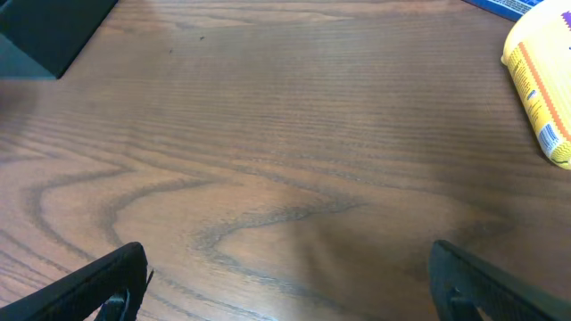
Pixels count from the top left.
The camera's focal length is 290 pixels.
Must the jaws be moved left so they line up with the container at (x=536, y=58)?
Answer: no
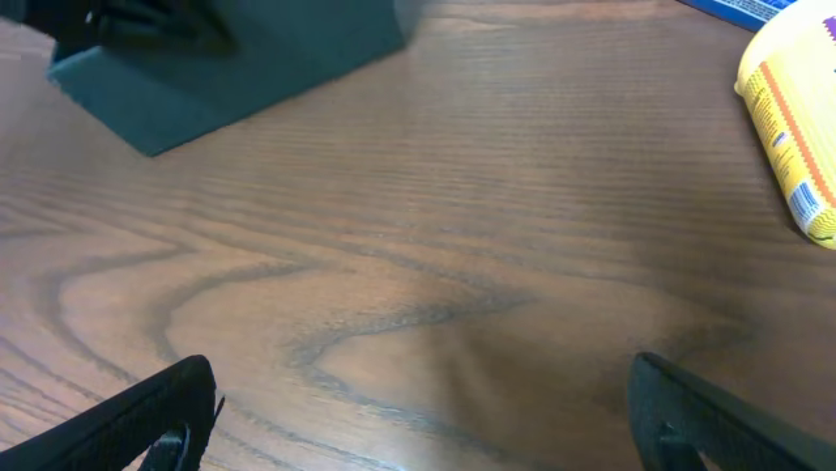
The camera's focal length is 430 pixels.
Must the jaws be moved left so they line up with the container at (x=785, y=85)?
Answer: no
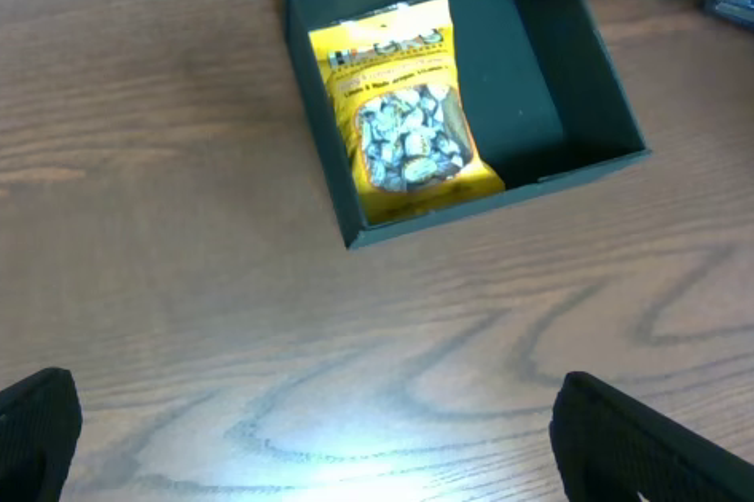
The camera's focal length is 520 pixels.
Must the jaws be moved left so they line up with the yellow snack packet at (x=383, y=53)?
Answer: no
